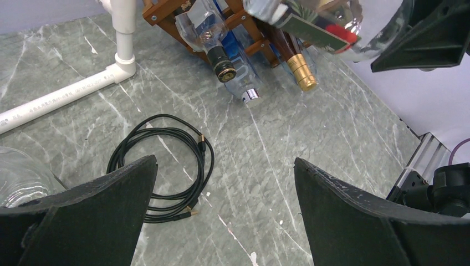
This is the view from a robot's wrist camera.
Operator: If a crop mistakenly cut the part of the wine rack near (157, 12) out of the photo, which half was removed, left or right?
Robot: left
Operator: If you read the photo like a line of English text, does the wine rack near (157, 12) come before or after the middle?
Robot: before
